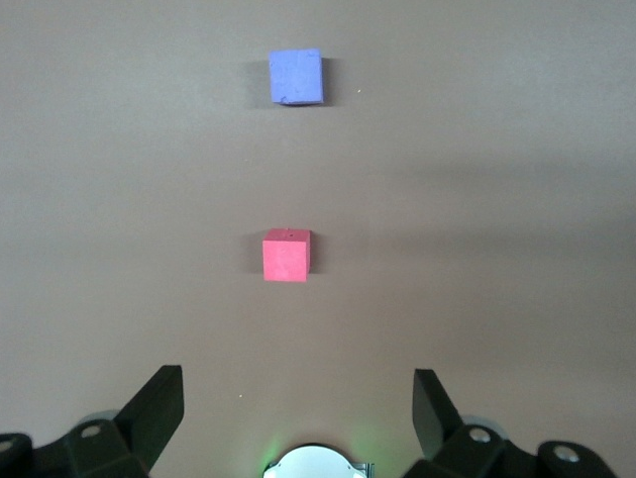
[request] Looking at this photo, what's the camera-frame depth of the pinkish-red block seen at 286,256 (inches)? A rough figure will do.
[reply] ~21 in
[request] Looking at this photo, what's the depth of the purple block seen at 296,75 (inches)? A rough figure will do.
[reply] ~19 in
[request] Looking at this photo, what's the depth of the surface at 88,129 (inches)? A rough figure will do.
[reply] ~22 in
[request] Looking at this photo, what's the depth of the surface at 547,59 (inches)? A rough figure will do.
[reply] ~20 in
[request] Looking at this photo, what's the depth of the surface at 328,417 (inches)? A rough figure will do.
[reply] ~27 in
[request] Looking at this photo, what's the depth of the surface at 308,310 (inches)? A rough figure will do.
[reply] ~25 in
